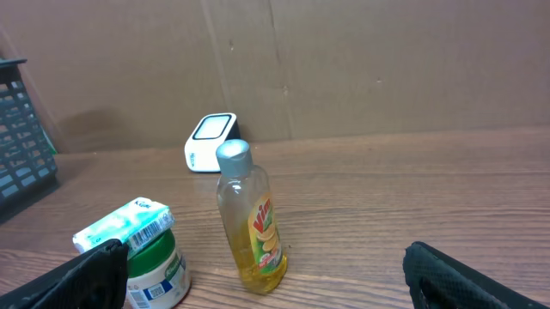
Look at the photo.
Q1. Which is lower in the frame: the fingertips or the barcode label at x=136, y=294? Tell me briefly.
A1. The barcode label at x=136, y=294 is lower in the frame.

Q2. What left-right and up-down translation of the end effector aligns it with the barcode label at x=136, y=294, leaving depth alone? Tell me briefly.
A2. Adjust 5.4 inches left and 6.8 inches down.

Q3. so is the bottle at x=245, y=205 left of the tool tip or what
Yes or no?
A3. Yes.

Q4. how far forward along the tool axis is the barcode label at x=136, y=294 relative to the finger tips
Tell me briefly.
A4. Approximately 4.7 inches.

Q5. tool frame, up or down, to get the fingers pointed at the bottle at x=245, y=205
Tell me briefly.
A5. Move down.

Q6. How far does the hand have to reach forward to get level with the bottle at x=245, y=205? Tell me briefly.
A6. Roughly 5.5 inches ahead of the tips.

